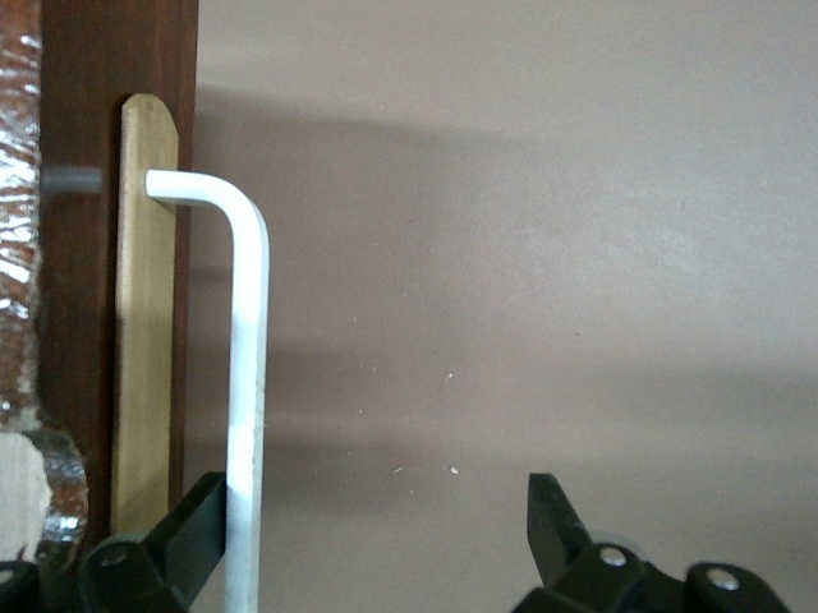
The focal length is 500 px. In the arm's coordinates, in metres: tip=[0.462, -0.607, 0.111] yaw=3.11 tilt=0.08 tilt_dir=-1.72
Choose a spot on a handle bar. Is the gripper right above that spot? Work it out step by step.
Handle bar: at (247, 383)
Spot straight below the gripper: (393, 417)
Gap right in the image ≈ -0.033 m
Gap up in the image ≈ 0.044 m
Image right, in the arm's axes = (cos(yaw), sin(yaw)) = (cos(3.11), sin(3.11)) = (-1.000, 0.032)
Image up, in the arm's axes = (-sin(yaw), cos(yaw)) = (-0.032, -1.000)
Move = gap right * image right + gap up * image up = -0.033 * (-1.000, 0.032) + 0.044 * (-0.032, -1.000) = (0.032, -0.045) m
New position = tip + move = (0.462, -0.607) + (0.032, -0.045) = (0.494, -0.652) m
Distance to move = sqrt(0.032^2 + (-0.045)^2) = 0.055 m
Lined up (within 0.02 m)? 0.055 >= 0.02, so no
